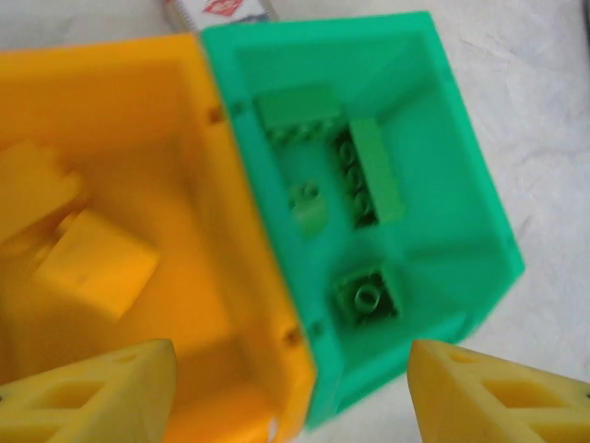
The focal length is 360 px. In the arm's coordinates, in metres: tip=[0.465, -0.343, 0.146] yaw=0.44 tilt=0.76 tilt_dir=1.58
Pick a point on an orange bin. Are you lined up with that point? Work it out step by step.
Orange bin: at (198, 194)
Where the gripper would land if lowered straight down: (214, 331)
Gap right in the image: about -0.015 m
Gap up in the image: about 0.067 m
Image right, in the arm's axes = (cos(yaw), sin(yaw)) = (cos(0.44), sin(0.44)) = (0.905, 0.426)
Image up, in the arm's axes = (-sin(yaw), cos(yaw)) = (-0.426, 0.905)
Move = gap right * image right + gap up * image up = -0.015 * (0.905, 0.426) + 0.067 * (-0.426, 0.905) = (-0.042, 0.054) m
Target = tip + move = (0.465, -0.343) + (-0.042, 0.054) = (0.423, -0.289) m
Distance to move = sqrt((-0.042)^2 + 0.054^2) = 0.068 m
Lined up (within 0.02 m)? 0.068 >= 0.02, so no
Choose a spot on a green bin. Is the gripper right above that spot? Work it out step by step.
Green bin: at (452, 175)
Where the gripper would land if lowered straight down: (214, 331)
Gap right in the image: about 0.109 m
Gap up in the image: about 0.079 m
Image right, in the arm's axes = (cos(yaw), sin(yaw)) = (cos(0.44), sin(0.44)) = (0.905, 0.426)
Image up, in the arm's axes = (-sin(yaw), cos(yaw)) = (-0.426, 0.905)
Move = gap right * image right + gap up * image up = 0.109 * (0.905, 0.426) + 0.079 * (-0.426, 0.905) = (0.065, 0.118) m
Target = tip + move = (0.465, -0.343) + (0.065, 0.118) = (0.530, -0.225) m
Distance to move = sqrt(0.065^2 + 0.118^2) = 0.135 m
Lined up (within 0.02 m)? 0.135 >= 0.02, so no
